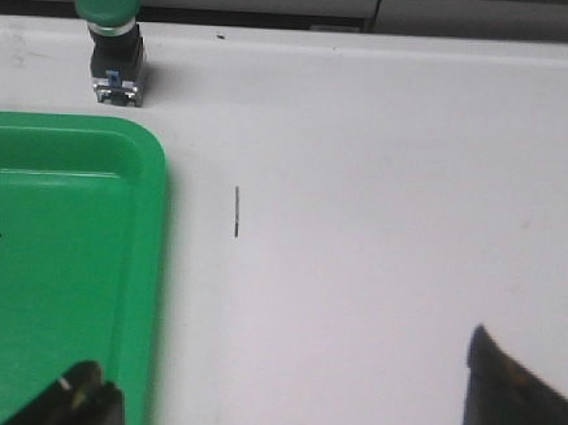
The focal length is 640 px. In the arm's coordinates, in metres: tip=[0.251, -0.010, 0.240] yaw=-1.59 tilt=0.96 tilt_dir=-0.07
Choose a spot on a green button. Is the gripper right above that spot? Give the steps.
Green button: pixel (109, 40)
Spot straight below the gripper: below the picture
Gap right in the picture ~ -0.095 m
Gap up in the picture ~ 0.275 m
Picture right, in the arm's axes = (cos(yaw), sin(yaw)) = (cos(-1.59), sin(-1.59)) = (-0.019, -1.000)
Picture up, in the arm's axes = (-sin(yaw), cos(yaw)) = (1.000, -0.019)
Move = gap right * picture right + gap up * picture up = -0.095 * (-0.019, -1.000) + 0.275 * (1.000, -0.019) = (0.277, 0.090) m
New position = tip + move = (0.251, -0.010) + (0.277, 0.090) = (0.528, 0.080) m
Distance to move = sqrt(0.277**2 + 0.090**2) = 0.291 m
Lined up (within 0.02 m)? 0.291 >= 0.02, so no
